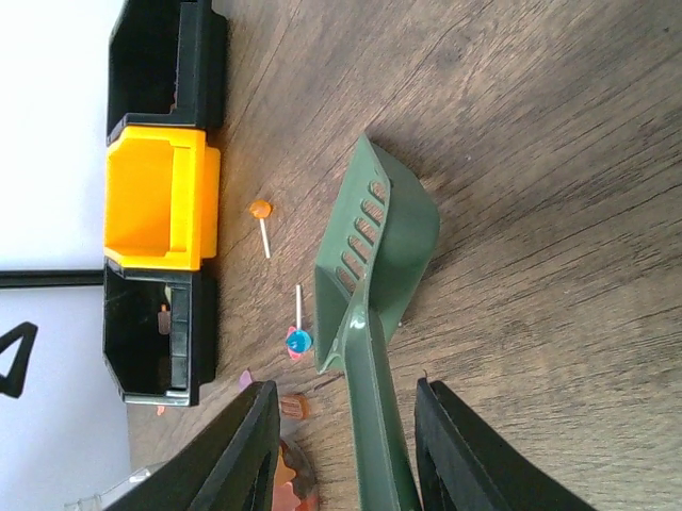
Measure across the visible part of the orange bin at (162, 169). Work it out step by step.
True size ≈ 12.1 cm
Edge pixels: (159, 269), (165, 126)
Size in the image = √((165 − 159)² + (269 − 126)²) = 143 px
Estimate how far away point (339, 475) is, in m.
0.237
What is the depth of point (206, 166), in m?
0.368
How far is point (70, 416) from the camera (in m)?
0.791
